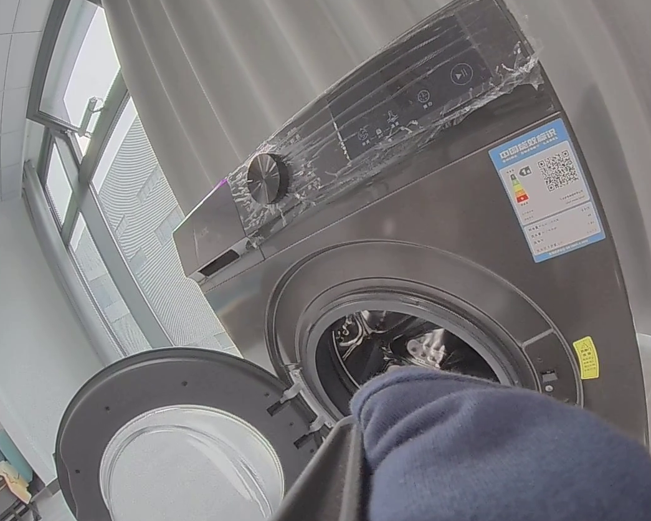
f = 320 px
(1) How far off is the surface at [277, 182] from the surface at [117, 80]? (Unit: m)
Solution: About 2.113 metres apart.
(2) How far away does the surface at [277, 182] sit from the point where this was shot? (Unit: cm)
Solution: 35.2 centimetres.
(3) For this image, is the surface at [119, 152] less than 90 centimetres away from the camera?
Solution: no
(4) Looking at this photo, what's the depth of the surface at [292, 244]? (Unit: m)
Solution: I'd say 0.398 metres.
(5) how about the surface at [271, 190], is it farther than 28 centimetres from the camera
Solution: yes
